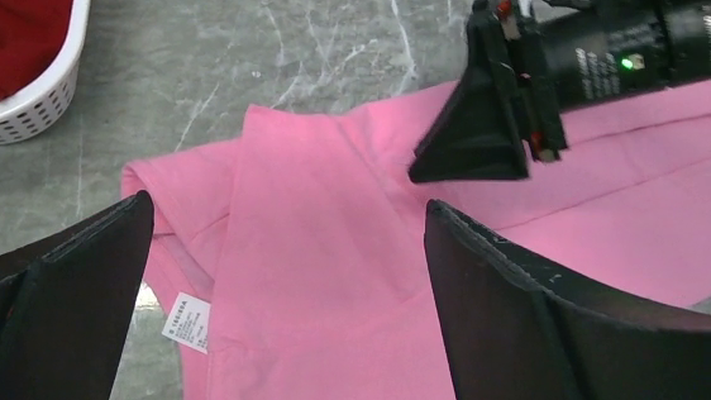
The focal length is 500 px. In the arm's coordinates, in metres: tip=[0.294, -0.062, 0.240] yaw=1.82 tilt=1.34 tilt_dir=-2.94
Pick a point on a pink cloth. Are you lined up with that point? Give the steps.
Pink cloth: pixel (290, 223)
Going straight down, the gripper lands at: (234, 310)
Error right in the picture ≈ 0.036 m
Error up in the picture ≈ 0.064 m
Picture right, in the arm's axes = (cos(yaw), sin(yaw)) = (cos(1.82), sin(1.82)) = (-0.247, 0.969)
Picture up, in the arm's axes = (-sin(yaw), cos(yaw)) = (-0.969, -0.247)
Move = error right × picture right + error up × picture up = 0.036 × (-0.247, 0.969) + 0.064 × (-0.969, -0.247) = (-0.071, 0.019) m
Target = tip + move = (0.294, -0.062) + (-0.071, 0.019) = (0.223, -0.043) m
Length of the move = √((-0.071)² + 0.019²) = 0.073 m
Lined up (within 0.02 m)? 0.073 ≥ 0.02, so no
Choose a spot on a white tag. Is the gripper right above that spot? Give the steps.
White tag: pixel (186, 327)
Going straight down, the gripper lands at: (234, 310)
Error right in the picture ≈ -0.032 m
Error up in the picture ≈ -0.012 m
Picture right, in the arm's axes = (cos(yaw), sin(yaw)) = (cos(1.82), sin(1.82)) = (-0.247, 0.969)
Picture up, in the arm's axes = (-sin(yaw), cos(yaw)) = (-0.969, -0.247)
Move = error right × picture right + error up × picture up = -0.032 × (-0.247, 0.969) + (-0.012) × (-0.969, -0.247) = (0.020, -0.028) m
Target = tip + move = (0.294, -0.062) + (0.020, -0.028) = (0.314, -0.090) m
Length of the move = √(0.020² + (-0.028)²) = 0.034 m
Lined up (within 0.02 m)? 0.034 ≥ 0.02, so no
